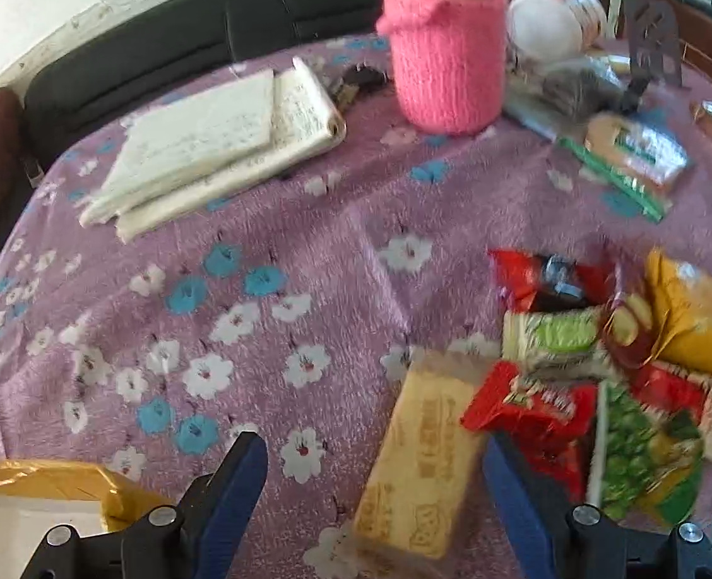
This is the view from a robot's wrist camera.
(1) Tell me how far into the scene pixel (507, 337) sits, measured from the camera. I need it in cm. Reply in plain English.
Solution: In camera coordinates, pixel (507, 337) has a depth of 15 centimetres.
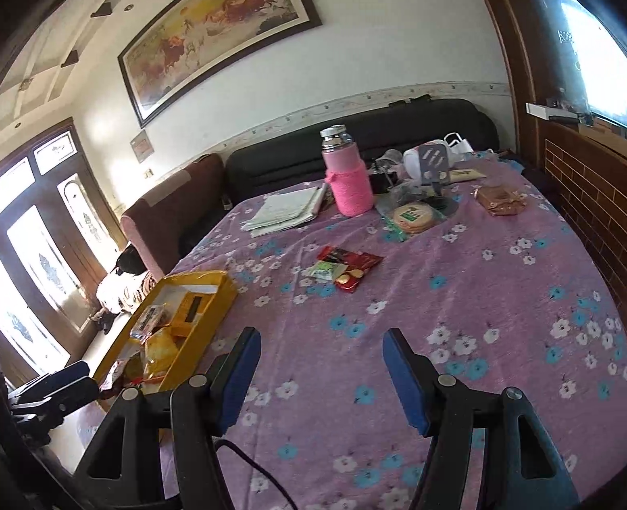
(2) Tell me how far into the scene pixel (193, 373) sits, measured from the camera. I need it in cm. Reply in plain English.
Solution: In camera coordinates, pixel (193, 373) has a depth of 30 centimetres.
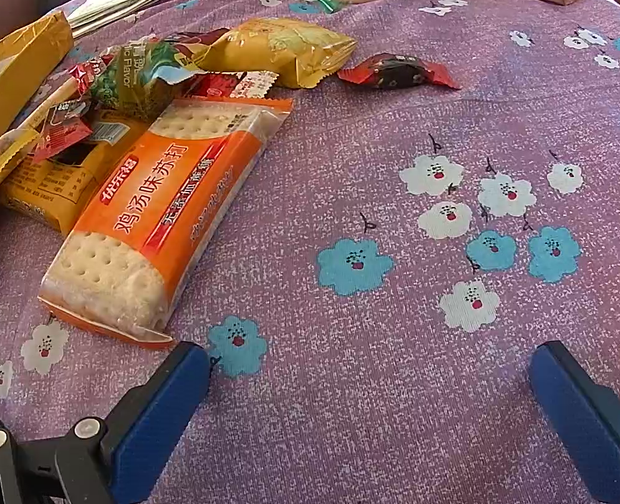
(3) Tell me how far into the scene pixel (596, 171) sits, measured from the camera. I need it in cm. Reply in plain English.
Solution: In camera coordinates, pixel (596, 171) has a depth of 14 centimetres.
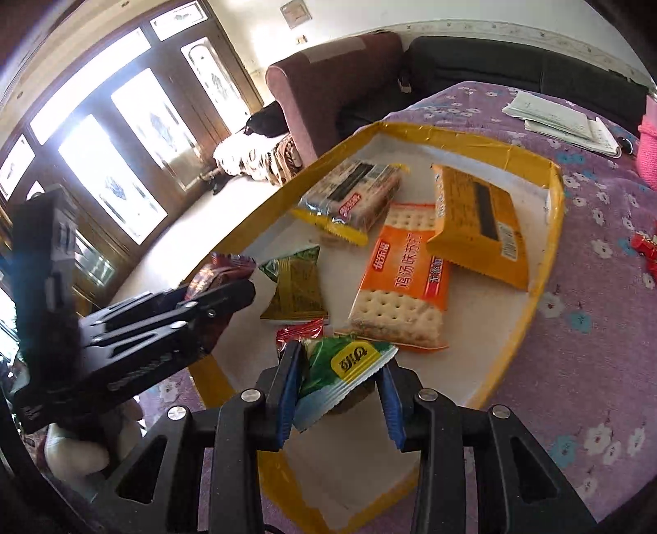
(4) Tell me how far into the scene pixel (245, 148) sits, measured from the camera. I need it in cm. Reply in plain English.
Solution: In camera coordinates, pixel (245, 148) has a depth of 170 centimetres.
